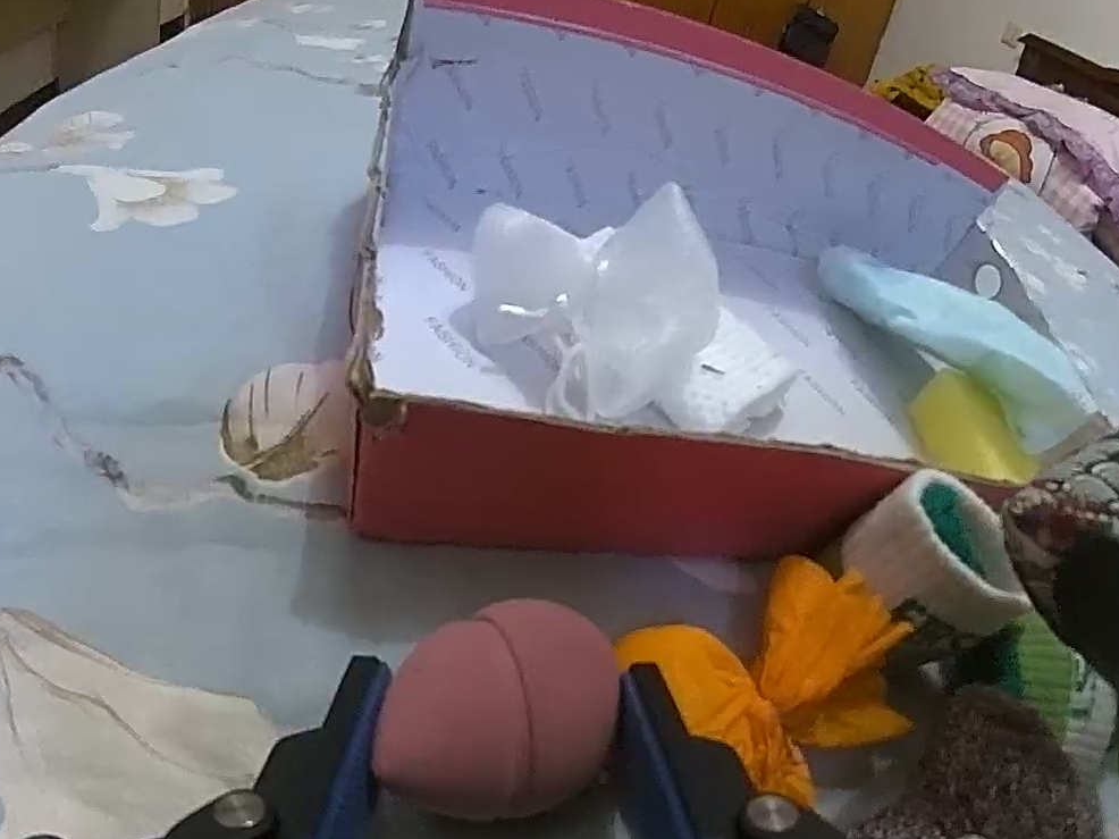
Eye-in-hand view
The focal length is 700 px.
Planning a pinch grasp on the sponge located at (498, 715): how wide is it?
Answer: roughly 3.7 cm
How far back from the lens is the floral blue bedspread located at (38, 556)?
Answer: roughly 12.5 cm
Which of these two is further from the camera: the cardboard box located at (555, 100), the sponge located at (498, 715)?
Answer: the cardboard box
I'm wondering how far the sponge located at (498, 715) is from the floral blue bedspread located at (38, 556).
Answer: roughly 10.3 cm
